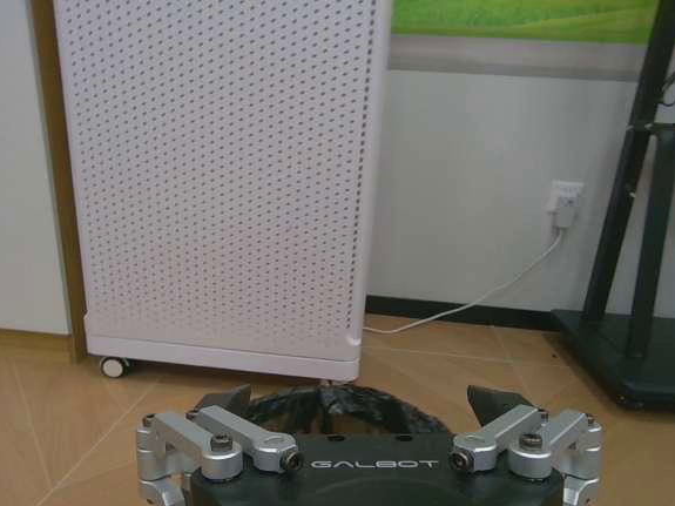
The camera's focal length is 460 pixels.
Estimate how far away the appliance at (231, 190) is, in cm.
85.0
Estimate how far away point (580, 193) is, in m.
1.253
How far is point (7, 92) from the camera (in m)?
0.832
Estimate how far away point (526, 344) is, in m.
1.275
